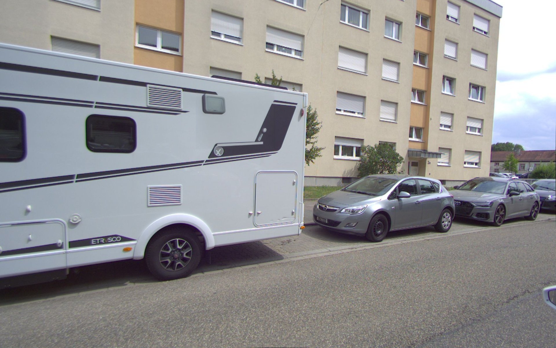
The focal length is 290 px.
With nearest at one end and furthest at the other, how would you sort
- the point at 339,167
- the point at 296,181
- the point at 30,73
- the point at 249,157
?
the point at 30,73
the point at 249,157
the point at 296,181
the point at 339,167

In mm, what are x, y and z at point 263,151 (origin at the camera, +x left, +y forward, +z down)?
(264, 4484, -366)

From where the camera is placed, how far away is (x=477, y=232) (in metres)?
7.56

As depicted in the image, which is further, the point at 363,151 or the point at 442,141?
the point at 442,141

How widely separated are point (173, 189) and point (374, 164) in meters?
15.1

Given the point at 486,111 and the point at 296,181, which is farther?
the point at 486,111

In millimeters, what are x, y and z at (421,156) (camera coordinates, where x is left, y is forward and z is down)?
(-11127, 22464, -1454)

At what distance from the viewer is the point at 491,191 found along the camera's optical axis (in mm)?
9548

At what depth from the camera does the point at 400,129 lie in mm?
20982

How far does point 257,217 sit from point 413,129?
2236cm

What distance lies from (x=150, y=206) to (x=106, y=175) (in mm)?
624

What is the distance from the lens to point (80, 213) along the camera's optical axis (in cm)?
335

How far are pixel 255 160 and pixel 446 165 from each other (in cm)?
2383

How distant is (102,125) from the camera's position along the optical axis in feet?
11.2

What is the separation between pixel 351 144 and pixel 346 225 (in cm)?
1356

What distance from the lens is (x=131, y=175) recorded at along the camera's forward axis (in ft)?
11.7

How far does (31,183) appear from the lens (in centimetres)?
309

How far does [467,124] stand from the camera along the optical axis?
2490 centimetres

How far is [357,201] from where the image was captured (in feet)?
21.4

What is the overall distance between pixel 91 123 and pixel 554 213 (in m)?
16.1

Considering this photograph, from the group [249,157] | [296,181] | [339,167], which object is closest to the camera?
[249,157]

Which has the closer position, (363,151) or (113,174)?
(113,174)

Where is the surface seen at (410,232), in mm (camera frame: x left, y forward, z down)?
(-3388, 7417, 1395)
